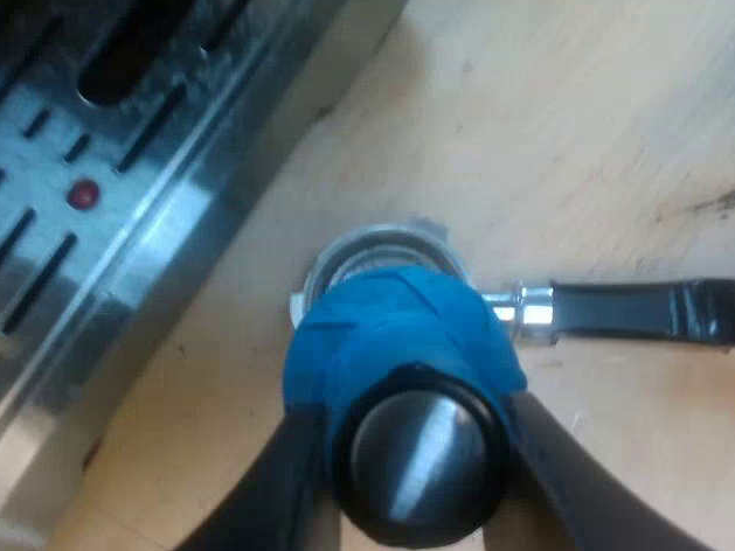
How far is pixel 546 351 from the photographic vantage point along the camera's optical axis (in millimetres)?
276

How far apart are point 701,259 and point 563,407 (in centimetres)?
8.4

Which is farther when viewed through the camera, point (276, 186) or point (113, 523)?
point (276, 186)

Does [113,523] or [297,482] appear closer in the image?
[297,482]

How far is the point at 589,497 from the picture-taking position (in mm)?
83

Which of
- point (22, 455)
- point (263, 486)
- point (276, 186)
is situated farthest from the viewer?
point (276, 186)

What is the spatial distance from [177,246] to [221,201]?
0.02 metres

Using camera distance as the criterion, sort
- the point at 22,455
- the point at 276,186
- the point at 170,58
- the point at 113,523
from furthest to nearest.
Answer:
1. the point at 276,186
2. the point at 113,523
3. the point at 170,58
4. the point at 22,455

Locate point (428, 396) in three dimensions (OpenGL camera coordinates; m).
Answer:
(0.008, -0.016, -0.094)

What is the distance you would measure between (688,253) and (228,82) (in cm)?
19.0

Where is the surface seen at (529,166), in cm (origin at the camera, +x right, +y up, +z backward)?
(6.6, 4.5, -29.1)

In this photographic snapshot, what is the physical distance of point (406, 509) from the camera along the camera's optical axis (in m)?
0.09

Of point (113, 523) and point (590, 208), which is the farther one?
point (590, 208)

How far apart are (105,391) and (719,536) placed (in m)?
0.23

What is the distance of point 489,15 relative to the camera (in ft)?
0.99

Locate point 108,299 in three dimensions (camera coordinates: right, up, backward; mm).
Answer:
(-80, -7, -220)

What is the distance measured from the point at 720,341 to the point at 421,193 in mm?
124

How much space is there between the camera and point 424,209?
11.23 inches

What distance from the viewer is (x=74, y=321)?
0.22 meters

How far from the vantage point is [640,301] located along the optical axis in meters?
0.26

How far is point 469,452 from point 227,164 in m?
0.16

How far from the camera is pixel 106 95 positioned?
0.759 feet

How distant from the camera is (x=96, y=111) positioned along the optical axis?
0.23 m
